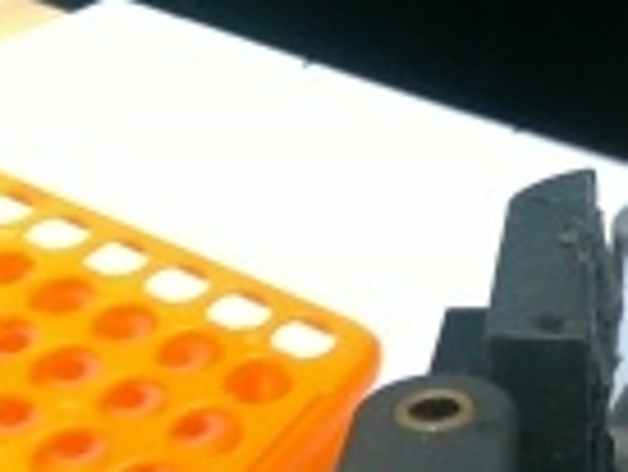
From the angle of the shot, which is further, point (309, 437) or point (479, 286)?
point (479, 286)

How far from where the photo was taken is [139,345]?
297 millimetres

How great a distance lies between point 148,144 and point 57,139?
38 mm

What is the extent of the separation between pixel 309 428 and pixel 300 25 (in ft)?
3.60

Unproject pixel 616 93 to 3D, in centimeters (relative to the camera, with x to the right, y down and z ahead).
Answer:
(33.0, -15.8, 106.1)

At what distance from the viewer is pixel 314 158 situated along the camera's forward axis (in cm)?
47.3

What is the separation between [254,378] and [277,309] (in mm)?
27

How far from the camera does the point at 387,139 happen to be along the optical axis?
487mm

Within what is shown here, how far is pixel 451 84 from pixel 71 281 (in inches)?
36.71

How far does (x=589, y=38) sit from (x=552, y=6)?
0.05 metres

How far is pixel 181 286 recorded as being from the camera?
32.9 cm

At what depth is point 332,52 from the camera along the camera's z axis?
130.8cm

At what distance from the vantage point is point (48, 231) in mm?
348

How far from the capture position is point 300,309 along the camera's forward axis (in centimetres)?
31.1

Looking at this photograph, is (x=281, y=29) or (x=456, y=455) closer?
(x=456, y=455)

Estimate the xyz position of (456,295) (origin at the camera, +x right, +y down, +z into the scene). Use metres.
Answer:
(0.056, 0.024, 0.394)

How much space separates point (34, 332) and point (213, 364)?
49mm

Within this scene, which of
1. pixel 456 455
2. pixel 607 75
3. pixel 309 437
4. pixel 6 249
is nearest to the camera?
pixel 456 455

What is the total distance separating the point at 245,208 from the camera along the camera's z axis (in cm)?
44.1

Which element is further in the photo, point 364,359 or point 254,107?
point 254,107

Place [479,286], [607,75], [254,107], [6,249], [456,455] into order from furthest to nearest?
[607,75], [254,107], [479,286], [6,249], [456,455]

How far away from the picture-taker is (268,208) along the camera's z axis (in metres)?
0.44

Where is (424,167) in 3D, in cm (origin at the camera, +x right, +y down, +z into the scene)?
(5.2, -3.2, 46.8)
